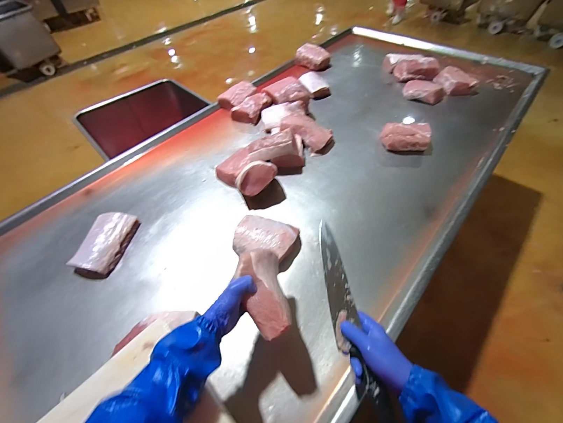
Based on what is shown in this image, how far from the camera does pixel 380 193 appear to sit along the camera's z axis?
84.5 cm

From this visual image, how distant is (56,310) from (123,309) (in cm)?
18.1

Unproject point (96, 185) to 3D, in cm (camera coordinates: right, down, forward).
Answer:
(-70.1, -9.9, 93.4)

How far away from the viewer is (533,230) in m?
1.50

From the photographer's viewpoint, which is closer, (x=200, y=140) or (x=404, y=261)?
(x=404, y=261)

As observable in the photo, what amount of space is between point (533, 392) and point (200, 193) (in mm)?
1651

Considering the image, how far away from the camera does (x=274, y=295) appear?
448 millimetres

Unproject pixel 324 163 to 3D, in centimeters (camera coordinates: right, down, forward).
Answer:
(16.2, -18.2, 92.7)

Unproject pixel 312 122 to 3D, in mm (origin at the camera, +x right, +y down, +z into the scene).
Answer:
(121, -348, 966)

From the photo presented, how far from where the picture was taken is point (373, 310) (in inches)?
23.77

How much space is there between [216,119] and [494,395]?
179.4 cm

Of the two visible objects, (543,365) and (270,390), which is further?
(543,365)

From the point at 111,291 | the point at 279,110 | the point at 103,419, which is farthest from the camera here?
the point at 279,110

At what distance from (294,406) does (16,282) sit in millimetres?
832

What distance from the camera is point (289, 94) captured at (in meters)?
1.02

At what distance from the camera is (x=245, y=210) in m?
0.81

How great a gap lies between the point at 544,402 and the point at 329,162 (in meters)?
1.39

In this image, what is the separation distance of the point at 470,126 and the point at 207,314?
3.906ft

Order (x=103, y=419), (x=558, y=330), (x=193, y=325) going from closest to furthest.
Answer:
1. (x=103, y=419)
2. (x=193, y=325)
3. (x=558, y=330)

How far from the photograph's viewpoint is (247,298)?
1.499ft

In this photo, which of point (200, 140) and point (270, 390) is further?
point (200, 140)

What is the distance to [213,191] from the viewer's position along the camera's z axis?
878 mm

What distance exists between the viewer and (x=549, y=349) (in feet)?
3.74
